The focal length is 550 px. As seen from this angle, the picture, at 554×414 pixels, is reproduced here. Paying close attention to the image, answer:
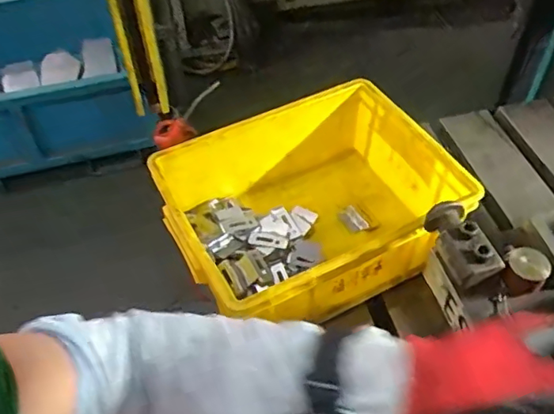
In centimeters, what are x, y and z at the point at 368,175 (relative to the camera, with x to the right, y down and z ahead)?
(13.8, -4.8, 83.0)

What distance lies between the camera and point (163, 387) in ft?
1.17

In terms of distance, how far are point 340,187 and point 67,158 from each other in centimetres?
174.4

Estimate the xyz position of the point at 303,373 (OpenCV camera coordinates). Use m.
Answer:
(0.017, 0.105, 0.348)

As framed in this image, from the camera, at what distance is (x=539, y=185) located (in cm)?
77.9

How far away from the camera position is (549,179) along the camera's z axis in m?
0.82

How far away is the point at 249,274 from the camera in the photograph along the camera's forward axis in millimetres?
679

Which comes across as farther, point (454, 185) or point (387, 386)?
point (454, 185)

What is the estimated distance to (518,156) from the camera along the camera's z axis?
83.8 cm

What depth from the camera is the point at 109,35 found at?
7.937ft

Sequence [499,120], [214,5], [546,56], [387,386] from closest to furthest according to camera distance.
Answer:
[387,386], [499,120], [546,56], [214,5]

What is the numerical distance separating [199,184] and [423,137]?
31.1 cm

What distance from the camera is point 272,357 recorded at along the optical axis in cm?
35.0

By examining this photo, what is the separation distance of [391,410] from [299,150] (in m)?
0.53

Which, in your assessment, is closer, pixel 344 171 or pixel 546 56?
pixel 344 171

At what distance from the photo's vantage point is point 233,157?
765 mm

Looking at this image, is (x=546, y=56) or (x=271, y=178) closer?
(x=271, y=178)

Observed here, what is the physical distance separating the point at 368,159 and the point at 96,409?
58.0 cm

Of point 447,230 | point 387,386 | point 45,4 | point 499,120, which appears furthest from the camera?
point 45,4

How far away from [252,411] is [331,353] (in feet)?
0.20

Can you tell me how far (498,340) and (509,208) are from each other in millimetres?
512

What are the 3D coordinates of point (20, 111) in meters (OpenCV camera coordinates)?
(-0.940, -0.353, 2.026)

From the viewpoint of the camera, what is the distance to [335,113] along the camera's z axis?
0.79 m
